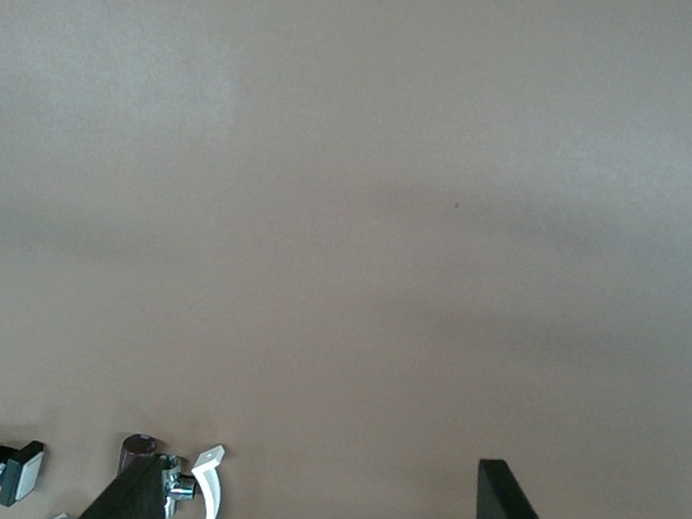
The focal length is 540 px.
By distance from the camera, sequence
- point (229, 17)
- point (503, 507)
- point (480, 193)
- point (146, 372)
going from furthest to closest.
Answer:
point (146, 372)
point (480, 193)
point (229, 17)
point (503, 507)

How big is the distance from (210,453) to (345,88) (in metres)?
0.344

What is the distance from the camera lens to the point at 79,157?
43.4 centimetres

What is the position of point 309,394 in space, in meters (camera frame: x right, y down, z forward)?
(-0.034, 0.124, 0.485)

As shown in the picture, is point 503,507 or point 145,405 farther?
point 145,405

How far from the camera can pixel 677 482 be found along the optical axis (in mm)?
516

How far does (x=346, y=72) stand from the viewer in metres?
0.425

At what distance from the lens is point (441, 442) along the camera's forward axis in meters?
0.499

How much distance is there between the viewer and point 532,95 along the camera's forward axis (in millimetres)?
432

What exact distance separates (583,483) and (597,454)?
34 millimetres

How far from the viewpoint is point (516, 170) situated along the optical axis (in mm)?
444

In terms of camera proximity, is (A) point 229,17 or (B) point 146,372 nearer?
(A) point 229,17

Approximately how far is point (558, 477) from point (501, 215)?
0.270 meters

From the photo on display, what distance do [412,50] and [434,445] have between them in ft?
1.150

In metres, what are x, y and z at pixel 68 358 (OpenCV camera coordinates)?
(-0.247, 0.089, 0.472)

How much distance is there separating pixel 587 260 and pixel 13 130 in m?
0.487

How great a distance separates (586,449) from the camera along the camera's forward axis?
50.5 centimetres

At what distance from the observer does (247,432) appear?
0.492 m

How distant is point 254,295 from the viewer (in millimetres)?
463

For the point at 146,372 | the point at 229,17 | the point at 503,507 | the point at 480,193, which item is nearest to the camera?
the point at 503,507

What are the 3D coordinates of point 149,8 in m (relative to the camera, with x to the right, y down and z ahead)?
(-0.148, -0.189, 0.412)

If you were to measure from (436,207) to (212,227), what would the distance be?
0.187 metres

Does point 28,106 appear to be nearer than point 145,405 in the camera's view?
Yes
